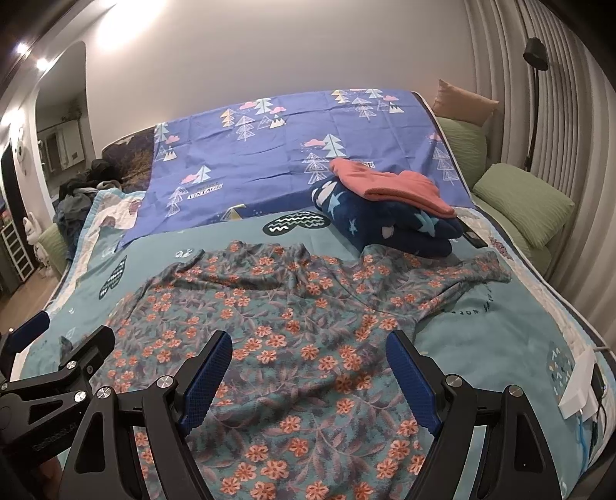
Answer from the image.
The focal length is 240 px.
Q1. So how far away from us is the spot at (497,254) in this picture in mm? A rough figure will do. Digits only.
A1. 463

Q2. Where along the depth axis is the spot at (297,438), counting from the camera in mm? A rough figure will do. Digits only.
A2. 169

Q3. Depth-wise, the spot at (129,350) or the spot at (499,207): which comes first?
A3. spot at (129,350)

